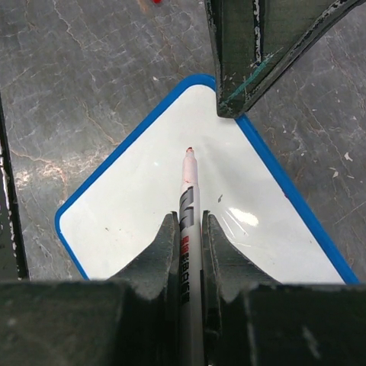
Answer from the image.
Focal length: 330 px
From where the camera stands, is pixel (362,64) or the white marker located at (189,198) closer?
The closer one is the white marker located at (189,198).

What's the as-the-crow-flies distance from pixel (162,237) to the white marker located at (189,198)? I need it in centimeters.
Around 4.8 cm, point to point.

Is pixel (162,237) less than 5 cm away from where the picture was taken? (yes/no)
no

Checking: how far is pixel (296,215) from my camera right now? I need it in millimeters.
It's roughly 183 mm from the lens.

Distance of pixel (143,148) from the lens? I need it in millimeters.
Estimated at 226 mm.

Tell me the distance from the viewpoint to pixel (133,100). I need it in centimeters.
Pixel (133,100) sits about 35.3 cm away.

